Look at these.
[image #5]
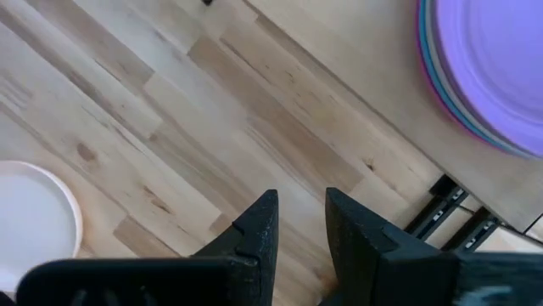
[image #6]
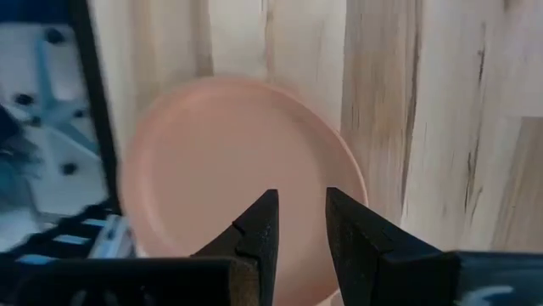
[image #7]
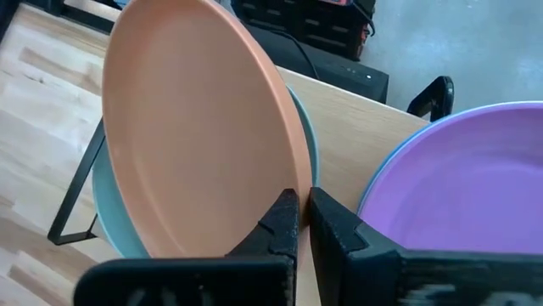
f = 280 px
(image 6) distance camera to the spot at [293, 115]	18.5 cm
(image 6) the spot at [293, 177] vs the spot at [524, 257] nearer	the spot at [524, 257]
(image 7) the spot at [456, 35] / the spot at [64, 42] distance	134.4 cm
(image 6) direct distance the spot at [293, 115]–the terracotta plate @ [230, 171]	6.6 cm
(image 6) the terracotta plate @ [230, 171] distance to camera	21.0 cm
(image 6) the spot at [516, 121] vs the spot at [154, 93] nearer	the spot at [516, 121]
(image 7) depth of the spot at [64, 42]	45.8 cm
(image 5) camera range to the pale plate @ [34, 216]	39.7 cm
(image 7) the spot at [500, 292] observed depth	3.6 cm
